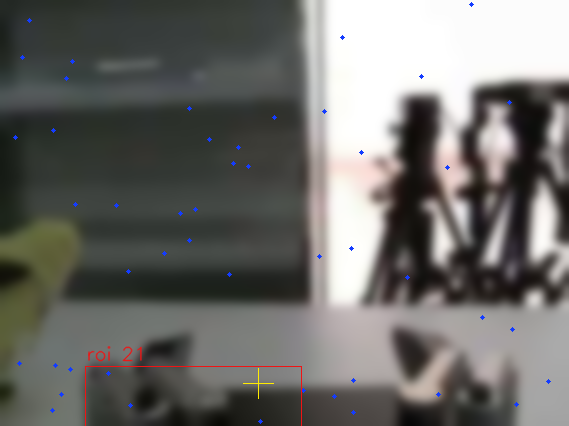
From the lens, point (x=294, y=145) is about 1.415 metres away.
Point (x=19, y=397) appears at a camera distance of 0.423 metres.
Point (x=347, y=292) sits 1.584 metres from the camera.
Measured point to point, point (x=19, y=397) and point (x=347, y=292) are 1.240 metres apart.
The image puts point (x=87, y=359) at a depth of 0.490 metres.
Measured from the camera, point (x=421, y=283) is 1.084 metres away.
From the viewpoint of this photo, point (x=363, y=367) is 0.461 metres away.
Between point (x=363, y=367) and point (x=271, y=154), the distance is 1.017 metres.
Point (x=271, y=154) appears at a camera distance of 1.425 metres.
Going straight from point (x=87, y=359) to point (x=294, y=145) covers 1.006 metres.
